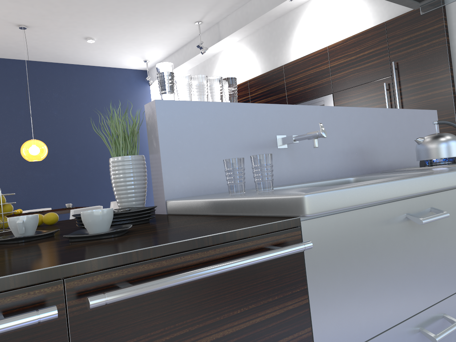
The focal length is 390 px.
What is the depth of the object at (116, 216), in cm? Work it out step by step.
Endpoints: (75, 219), (155, 210)
Actual span ≈ 25.6 cm
Span in pixels = sqrt((155 - 75)^2 + (219 - 210)^2) = 81 px
Depth = focal length * actual span / span in pixels = 390 * 25.6 / 81 = 123.3 cm
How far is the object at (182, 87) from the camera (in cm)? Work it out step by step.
Endpoints: (182, 74), (183, 100)
Actual span ≈ 11.2 cm
Span in pixels = sqrt((183 - 182)^2 + (100 - 74)^2) = 26 px
Depth = focal length * actual span / span in pixels = 390 * 11.2 / 26 = 168.0 cm
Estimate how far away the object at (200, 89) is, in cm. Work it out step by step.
Endpoints: (199, 74), (200, 101)
Actual span ≈ 11.5 cm
Span in pixels = sqrt((200 - 199)^2 + (101 - 74)^2) = 27 px
Depth = focal length * actual span / span in pixels = 390 * 11.5 / 27 = 166.1 cm
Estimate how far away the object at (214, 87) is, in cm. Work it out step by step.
Endpoints: (214, 76), (216, 101)
Actual span ≈ 11.5 cm
Span in pixels = sqrt((216 - 214)^2 + (101 - 76)^2) = 25 px
Depth = focal length * actual span / span in pixels = 390 * 11.5 / 25 = 179.4 cm
